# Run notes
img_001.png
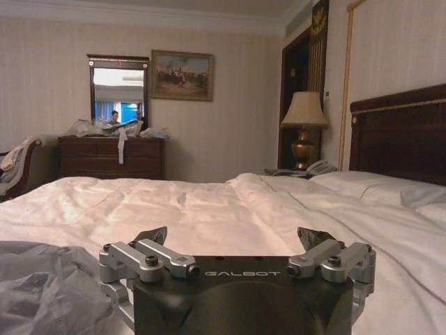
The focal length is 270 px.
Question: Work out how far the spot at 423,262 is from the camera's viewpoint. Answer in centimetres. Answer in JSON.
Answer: {"answer_cm": 53}

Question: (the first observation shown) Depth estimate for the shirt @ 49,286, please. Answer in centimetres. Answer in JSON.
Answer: {"answer_cm": 39}

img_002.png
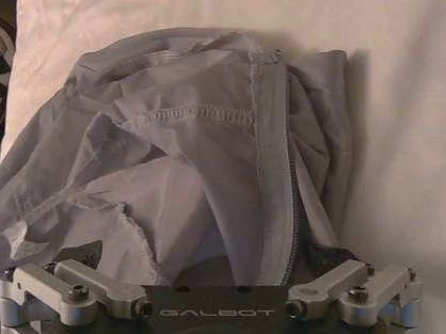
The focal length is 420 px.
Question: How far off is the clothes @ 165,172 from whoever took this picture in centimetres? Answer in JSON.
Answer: {"answer_cm": 28}

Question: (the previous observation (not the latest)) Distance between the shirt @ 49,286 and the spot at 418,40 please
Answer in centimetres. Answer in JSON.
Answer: {"answer_cm": 209}

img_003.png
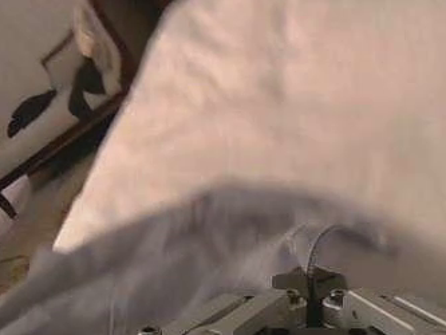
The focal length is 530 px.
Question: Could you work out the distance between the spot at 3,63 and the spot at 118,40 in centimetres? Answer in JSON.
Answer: {"answer_cm": 151}

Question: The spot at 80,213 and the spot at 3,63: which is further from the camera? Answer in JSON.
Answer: {"answer": "spot at 3,63"}

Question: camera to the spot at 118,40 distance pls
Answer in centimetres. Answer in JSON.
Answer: {"answer_cm": 315}

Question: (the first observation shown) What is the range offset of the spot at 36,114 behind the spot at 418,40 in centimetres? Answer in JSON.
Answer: {"answer_cm": 185}

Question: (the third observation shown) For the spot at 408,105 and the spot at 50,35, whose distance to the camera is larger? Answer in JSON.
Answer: {"answer": "spot at 50,35"}

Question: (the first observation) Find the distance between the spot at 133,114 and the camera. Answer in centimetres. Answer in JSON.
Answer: {"answer_cm": 358}

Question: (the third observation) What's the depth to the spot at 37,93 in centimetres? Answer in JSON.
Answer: {"answer_cm": 434}

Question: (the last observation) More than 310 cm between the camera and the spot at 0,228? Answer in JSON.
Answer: {"answer": true}

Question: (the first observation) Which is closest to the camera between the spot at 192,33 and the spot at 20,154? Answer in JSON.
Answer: {"answer": "spot at 20,154"}

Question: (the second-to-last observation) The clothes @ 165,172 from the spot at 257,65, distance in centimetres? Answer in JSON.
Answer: {"answer_cm": 9}

